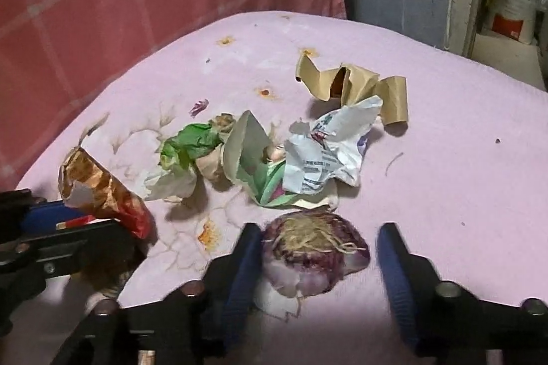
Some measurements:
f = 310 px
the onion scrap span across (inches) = 1.5
